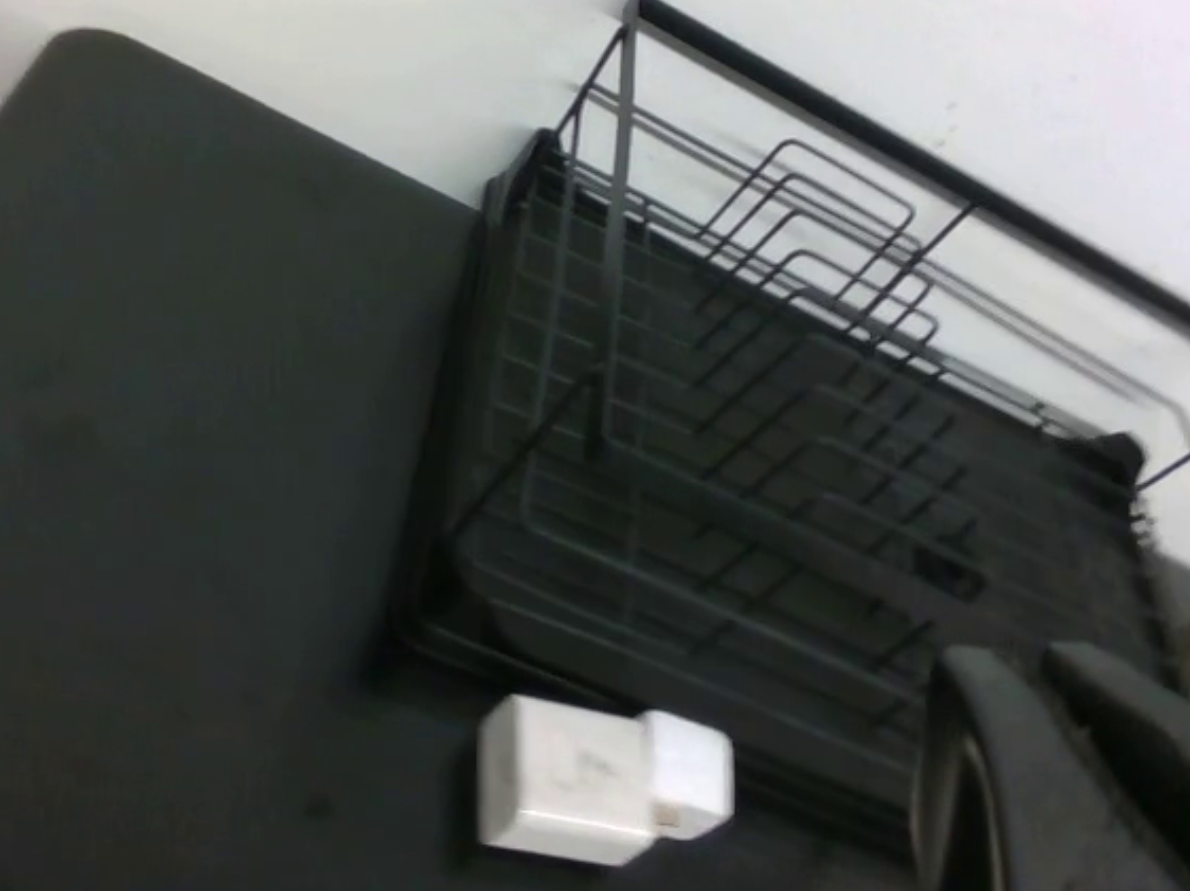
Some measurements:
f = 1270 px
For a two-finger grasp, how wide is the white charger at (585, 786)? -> 5.2 cm
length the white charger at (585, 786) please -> Roughly 9.8 cm.
